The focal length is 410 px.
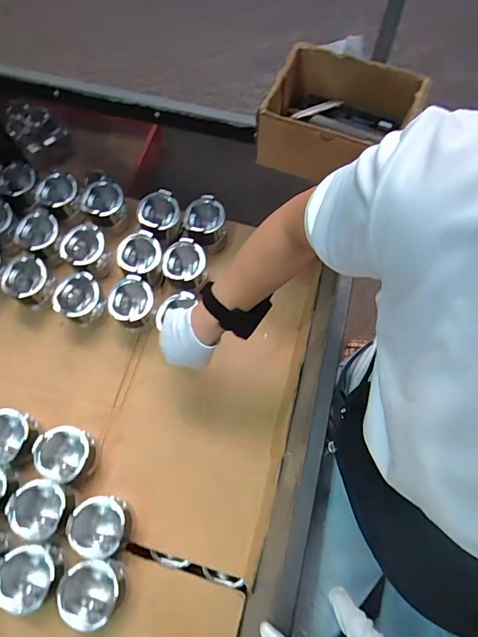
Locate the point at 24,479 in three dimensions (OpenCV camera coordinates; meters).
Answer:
(-0.363, 0.272, 0.692)

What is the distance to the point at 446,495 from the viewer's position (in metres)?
0.270

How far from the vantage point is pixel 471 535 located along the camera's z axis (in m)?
0.271

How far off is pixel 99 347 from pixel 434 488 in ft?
2.163

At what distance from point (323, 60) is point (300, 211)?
0.273 m

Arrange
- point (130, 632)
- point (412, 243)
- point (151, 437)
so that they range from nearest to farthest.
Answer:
point (412, 243), point (130, 632), point (151, 437)

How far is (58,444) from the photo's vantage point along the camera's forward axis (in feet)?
2.280

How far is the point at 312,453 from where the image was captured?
18.25 inches

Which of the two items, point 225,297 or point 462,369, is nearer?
point 462,369

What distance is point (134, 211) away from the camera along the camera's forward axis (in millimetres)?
871

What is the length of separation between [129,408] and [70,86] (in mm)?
554

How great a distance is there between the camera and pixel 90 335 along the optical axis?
799 mm

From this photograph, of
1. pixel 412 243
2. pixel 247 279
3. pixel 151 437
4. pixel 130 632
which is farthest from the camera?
pixel 151 437

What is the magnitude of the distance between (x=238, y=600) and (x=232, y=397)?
33.0 cm

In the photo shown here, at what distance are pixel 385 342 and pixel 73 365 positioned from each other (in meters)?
0.655

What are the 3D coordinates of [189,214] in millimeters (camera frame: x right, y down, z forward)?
(-99, -207, 812)

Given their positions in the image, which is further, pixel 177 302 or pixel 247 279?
pixel 177 302

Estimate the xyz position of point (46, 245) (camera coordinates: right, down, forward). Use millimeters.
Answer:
(-373, -142, 791)

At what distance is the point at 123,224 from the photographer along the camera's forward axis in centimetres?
86.6

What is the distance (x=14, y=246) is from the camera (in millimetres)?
814

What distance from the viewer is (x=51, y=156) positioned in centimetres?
135.5

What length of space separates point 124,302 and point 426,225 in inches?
25.13

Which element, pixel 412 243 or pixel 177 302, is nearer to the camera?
pixel 412 243
